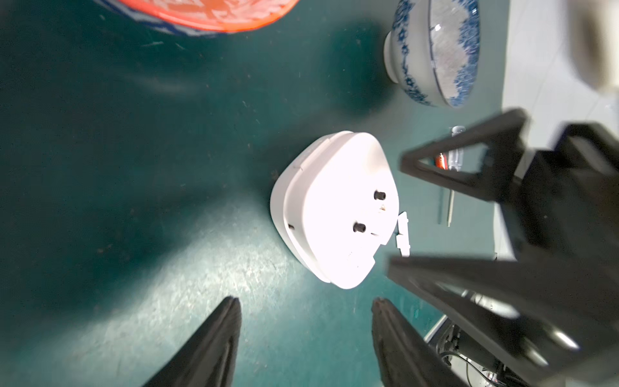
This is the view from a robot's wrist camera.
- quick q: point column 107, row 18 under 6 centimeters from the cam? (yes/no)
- no
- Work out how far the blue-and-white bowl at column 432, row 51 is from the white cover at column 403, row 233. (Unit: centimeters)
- 17.9 centimeters
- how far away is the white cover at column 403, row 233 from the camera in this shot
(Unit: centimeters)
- 25.8 centimeters
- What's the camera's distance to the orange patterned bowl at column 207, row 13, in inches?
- 2.8 inches
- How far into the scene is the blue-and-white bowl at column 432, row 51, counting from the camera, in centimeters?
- 15.4 centimeters
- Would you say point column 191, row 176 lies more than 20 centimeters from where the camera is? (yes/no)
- no
